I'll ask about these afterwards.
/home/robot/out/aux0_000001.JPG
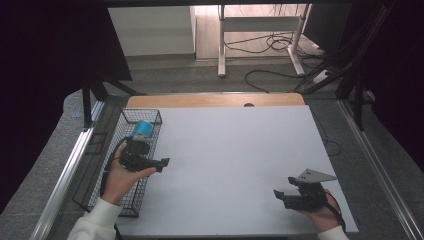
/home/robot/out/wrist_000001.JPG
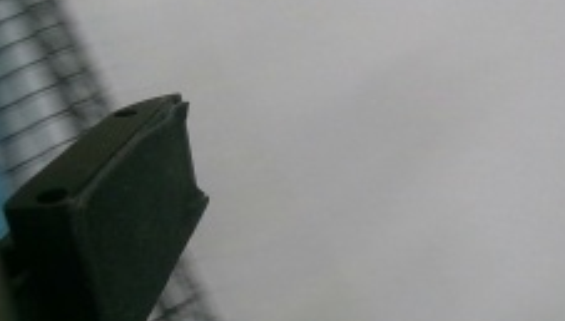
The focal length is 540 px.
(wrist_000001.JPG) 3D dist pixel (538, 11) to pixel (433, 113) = 72 mm
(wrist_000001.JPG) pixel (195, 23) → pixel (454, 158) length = 123 mm
